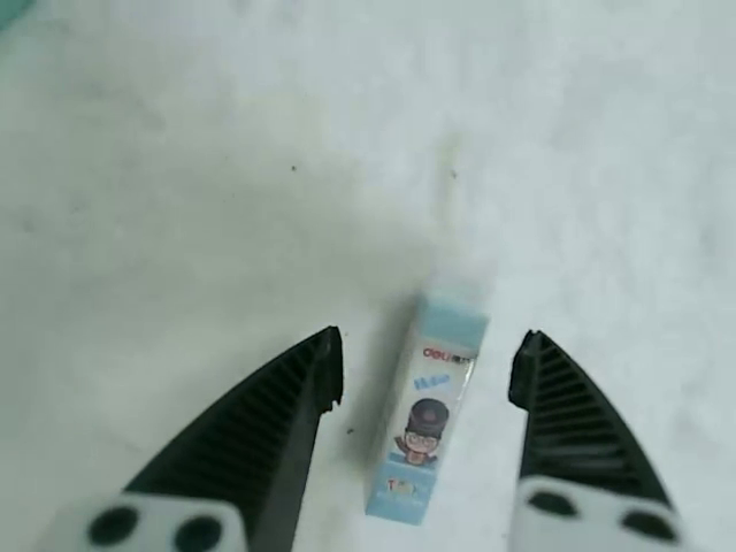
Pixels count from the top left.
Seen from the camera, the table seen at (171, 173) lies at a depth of 13.7 cm.
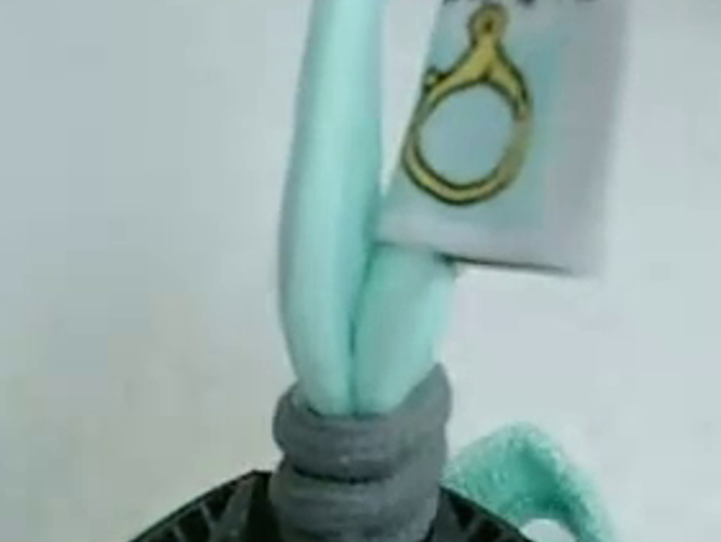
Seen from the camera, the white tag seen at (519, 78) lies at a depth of 10.8 cm.
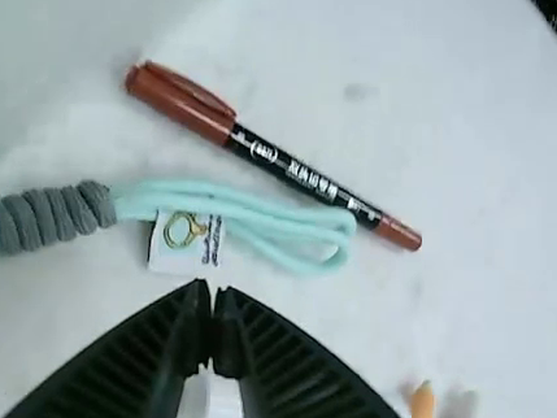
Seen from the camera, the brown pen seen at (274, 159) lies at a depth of 22.9 cm.
